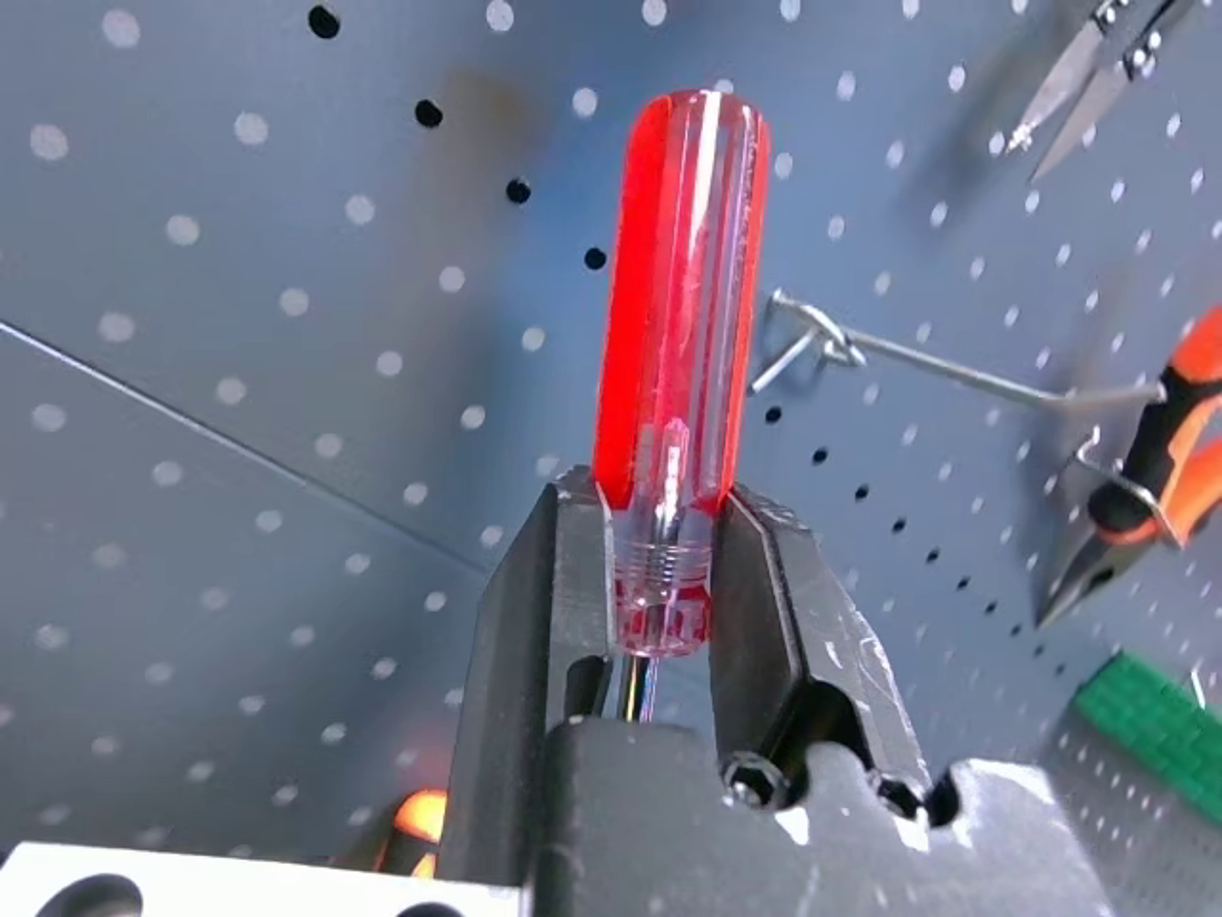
The red-handled screwdriver is roughly 0.8 inches across.
The longest visible dimension of the red-handled screwdriver is 3.2 inches.
